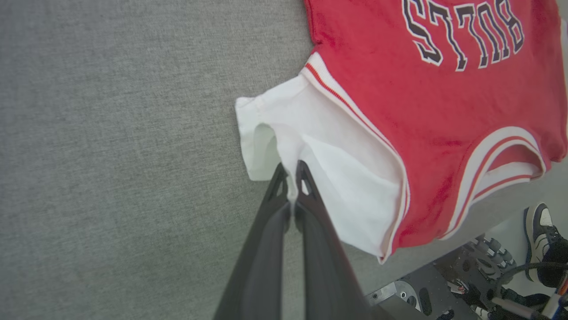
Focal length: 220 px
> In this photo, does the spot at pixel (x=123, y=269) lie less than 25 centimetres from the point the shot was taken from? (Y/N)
Y.
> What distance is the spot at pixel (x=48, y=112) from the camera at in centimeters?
10.8 centimetres.
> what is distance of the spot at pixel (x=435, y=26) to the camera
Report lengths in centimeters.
17.4 centimetres.
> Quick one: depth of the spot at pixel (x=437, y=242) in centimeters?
19.0 centimetres.
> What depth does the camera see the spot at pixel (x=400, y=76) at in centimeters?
16.2 centimetres.
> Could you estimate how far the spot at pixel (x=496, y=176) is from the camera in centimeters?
19.4 centimetres.
